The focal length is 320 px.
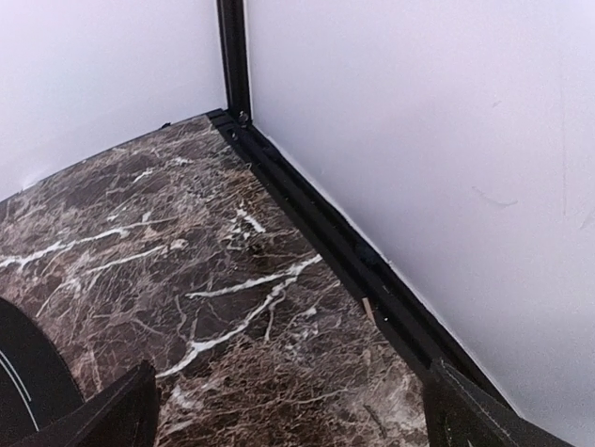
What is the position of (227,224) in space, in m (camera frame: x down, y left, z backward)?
(0.001, 0.065, -0.298)

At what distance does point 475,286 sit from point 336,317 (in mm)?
114

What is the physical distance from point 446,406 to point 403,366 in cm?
14.5

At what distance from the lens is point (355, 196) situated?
0.324m

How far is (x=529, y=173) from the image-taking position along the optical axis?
0.158m

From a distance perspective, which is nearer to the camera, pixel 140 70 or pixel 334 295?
pixel 334 295

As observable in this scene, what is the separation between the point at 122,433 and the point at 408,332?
0.220 metres

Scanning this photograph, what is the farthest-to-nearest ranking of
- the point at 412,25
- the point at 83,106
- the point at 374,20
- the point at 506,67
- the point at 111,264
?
the point at 83,106
the point at 111,264
the point at 374,20
the point at 412,25
the point at 506,67

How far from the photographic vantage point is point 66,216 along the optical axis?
0.303 m

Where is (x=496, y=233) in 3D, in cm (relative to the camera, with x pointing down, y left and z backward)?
(0.7, -13.8, -19.4)

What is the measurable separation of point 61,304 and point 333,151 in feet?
1.010

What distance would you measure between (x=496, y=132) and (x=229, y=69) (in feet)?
1.219

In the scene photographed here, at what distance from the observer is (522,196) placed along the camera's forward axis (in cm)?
16.8

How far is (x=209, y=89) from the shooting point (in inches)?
18.00

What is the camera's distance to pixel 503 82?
14.9cm

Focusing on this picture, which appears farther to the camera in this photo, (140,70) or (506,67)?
(140,70)

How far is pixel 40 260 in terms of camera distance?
0.861ft

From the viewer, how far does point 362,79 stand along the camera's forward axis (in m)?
0.251

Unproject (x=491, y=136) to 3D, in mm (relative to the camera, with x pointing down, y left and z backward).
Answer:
(-54, -122, -173)

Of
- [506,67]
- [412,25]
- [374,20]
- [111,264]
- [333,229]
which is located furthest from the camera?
[333,229]

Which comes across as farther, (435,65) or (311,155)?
(311,155)

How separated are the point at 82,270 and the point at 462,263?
337 mm

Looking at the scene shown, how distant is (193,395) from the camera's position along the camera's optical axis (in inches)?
7.65
